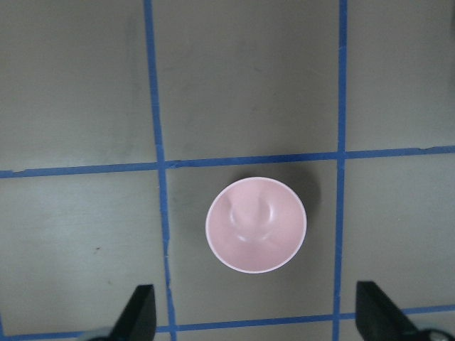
width check, the bowl vs 300 mm: is it wider
Answer yes or no.
no

Need depth of the bowl from the camera.
440 mm

